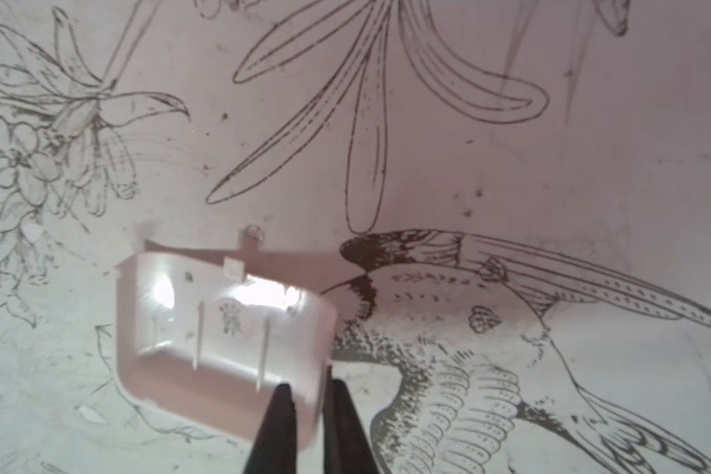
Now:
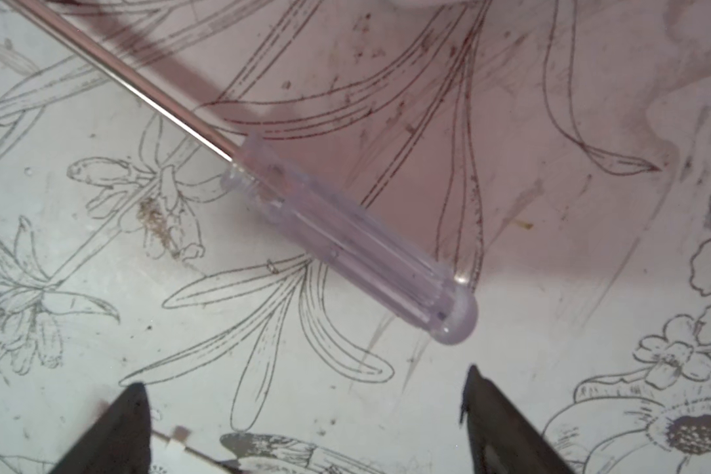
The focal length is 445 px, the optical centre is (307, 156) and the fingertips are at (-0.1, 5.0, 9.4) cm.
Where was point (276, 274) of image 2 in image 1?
out of view
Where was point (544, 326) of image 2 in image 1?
out of view
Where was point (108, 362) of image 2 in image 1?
[188, 175]
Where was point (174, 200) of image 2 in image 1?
out of view
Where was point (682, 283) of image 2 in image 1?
out of view
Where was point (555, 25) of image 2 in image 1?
out of view
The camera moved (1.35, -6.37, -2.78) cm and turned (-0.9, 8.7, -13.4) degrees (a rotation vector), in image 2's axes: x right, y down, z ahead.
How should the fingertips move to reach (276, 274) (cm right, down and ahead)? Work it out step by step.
Same point in image 1: out of view, so can't triangulate
Estimated depth ≈ 12.6 cm
Right of the camera ≈ -0.9 cm
Down from the camera ≈ 3.1 cm
From the fingertips = (right, down, depth) - fingertips = (-0.9, 3.1, 12.6) - (-0.1, 5.0, 9.4) = (-0.8, -1.9, 3.2) cm
Would the fingertips close on that exact spot? no
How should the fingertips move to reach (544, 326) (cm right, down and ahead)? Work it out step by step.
Same point in image 1: out of view, so can't triangulate
Estimated depth ≈ 13.0 cm
Right of the camera ≈ 7.0 cm
Down from the camera ≈ 4.7 cm
From the fingertips = (right, down, depth) - fingertips = (7.0, 4.7, 13.0) - (-0.1, 5.0, 9.4) = (7.1, -0.3, 3.6) cm
Would the fingertips close on that exact spot? no
